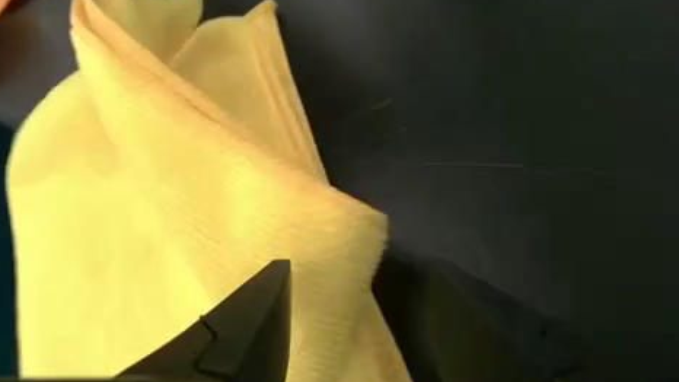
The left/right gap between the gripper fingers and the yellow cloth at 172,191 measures 0.056 metres to the left.
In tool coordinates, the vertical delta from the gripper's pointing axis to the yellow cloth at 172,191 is 0.007 metres up.
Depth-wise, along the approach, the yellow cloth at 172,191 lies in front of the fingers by 0.045 metres.
